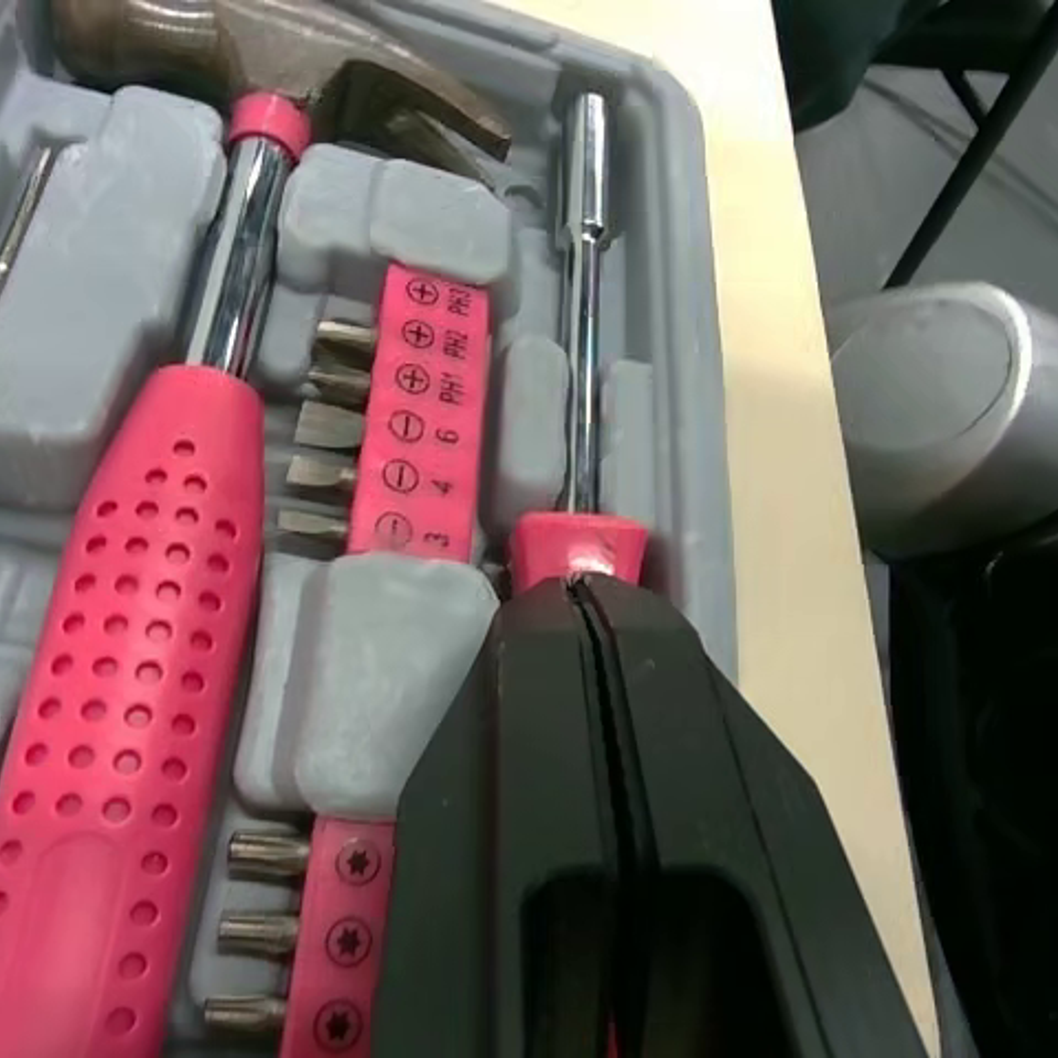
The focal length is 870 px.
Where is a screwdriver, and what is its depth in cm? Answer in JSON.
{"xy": [73, 931], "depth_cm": 8.0}
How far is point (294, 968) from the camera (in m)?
0.08
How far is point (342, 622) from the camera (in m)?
0.10
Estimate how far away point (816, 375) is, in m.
0.16
